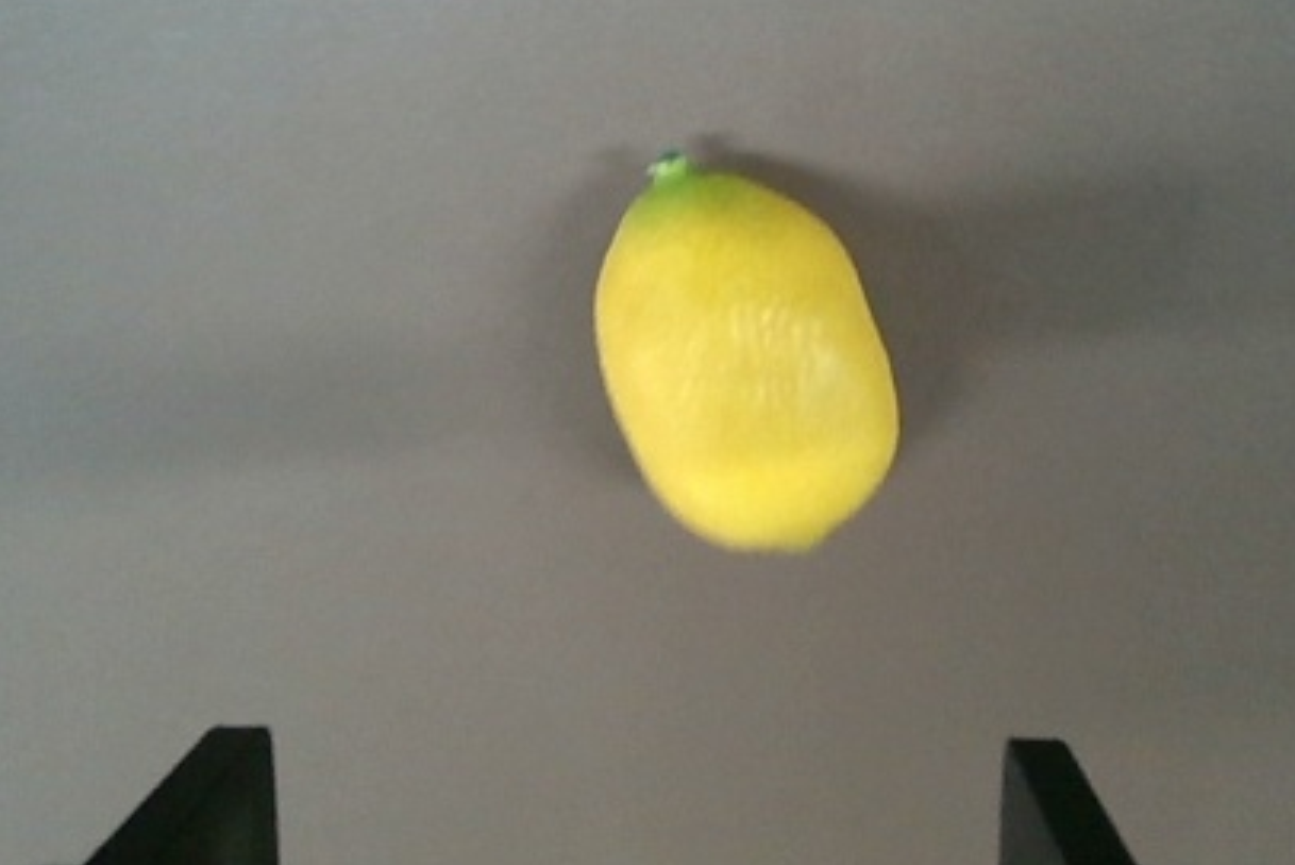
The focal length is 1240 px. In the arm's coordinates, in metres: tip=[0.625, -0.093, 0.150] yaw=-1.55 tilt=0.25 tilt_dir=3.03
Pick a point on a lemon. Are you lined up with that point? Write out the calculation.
Lemon: at (747, 371)
Where the gripper would land: (684, 460)
Error right in the image ≈ 0.013 m
Error up in the image ≈ 0.021 m
Image right, in the arm's axes = (cos(yaw), sin(yaw)) = (cos(-1.55), sin(-1.55)) = (0.021, -1.000)
Image up, in the arm's axes = (-sin(yaw), cos(yaw)) = (1.000, 0.021)
Move = error right * image right + error up * image up = 0.013 * (0.021, -1.000) + 0.021 * (1.000, 0.021) = (0.021, -0.013) m
Target = tip + move = (0.625, -0.093) + (0.021, -0.013) = (0.646, -0.106) m
Distance to move = sqrt(0.021^2 + (-0.013)^2) = 0.025 m
Lined up (within 0.02 m)? 0.025 >= 0.02, so no
